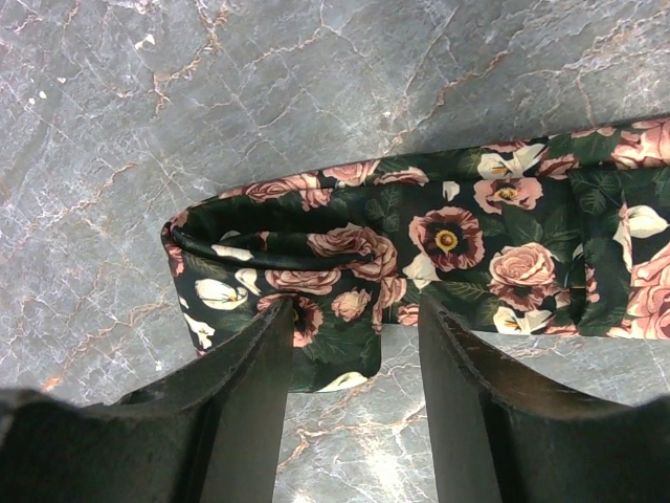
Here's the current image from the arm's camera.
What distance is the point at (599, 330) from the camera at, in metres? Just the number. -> 0.134
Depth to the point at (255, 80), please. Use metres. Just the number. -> 0.154
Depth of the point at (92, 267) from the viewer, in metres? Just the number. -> 0.220
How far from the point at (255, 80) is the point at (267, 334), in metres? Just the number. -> 0.090
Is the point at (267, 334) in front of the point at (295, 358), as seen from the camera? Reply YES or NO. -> YES
